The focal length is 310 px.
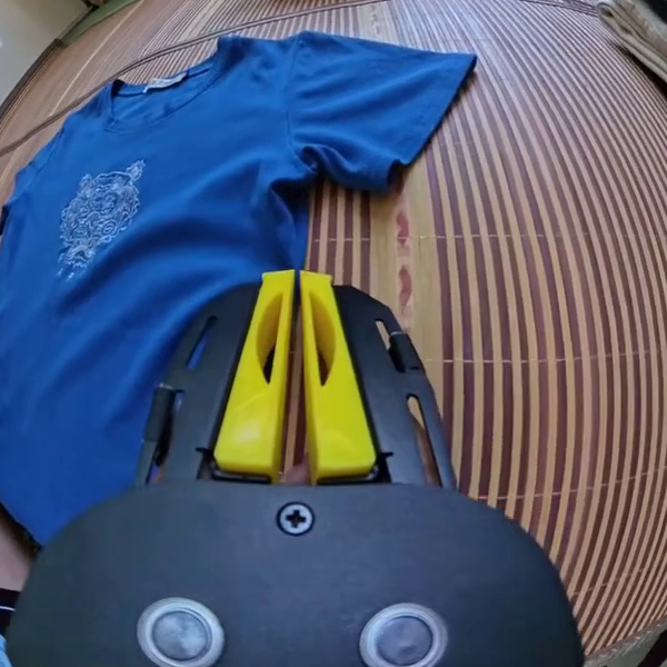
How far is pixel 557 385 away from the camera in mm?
214

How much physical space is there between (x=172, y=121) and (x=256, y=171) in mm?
224

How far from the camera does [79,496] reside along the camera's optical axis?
0.290m

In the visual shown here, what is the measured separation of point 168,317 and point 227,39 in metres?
0.477

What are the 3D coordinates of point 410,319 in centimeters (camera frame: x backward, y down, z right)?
(-25.2, -1.0, 6.3)

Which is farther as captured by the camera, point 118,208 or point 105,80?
point 105,80

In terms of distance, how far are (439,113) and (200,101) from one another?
1.175 feet

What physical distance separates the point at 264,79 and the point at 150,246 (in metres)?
0.291

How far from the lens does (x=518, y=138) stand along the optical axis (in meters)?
0.255

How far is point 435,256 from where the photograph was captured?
0.256 meters

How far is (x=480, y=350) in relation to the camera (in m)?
0.235

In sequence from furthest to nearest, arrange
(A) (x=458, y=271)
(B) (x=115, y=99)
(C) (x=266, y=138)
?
(B) (x=115, y=99), (C) (x=266, y=138), (A) (x=458, y=271)

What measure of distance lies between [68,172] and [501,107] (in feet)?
2.371

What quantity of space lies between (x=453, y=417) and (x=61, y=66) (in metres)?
1.924

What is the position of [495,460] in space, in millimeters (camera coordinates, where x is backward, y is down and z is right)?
(-216, 100, 124)

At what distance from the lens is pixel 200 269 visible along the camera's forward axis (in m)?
0.302

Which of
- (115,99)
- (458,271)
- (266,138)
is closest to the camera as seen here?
(458,271)

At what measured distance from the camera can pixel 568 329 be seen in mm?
218

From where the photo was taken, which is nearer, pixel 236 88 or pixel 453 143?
pixel 453 143

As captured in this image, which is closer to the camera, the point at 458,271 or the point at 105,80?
the point at 458,271

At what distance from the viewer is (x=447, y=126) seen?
0.901 feet

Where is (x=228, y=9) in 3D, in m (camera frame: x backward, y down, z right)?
(-0.467, -0.795, -0.243)

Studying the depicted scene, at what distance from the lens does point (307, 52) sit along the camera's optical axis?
327mm
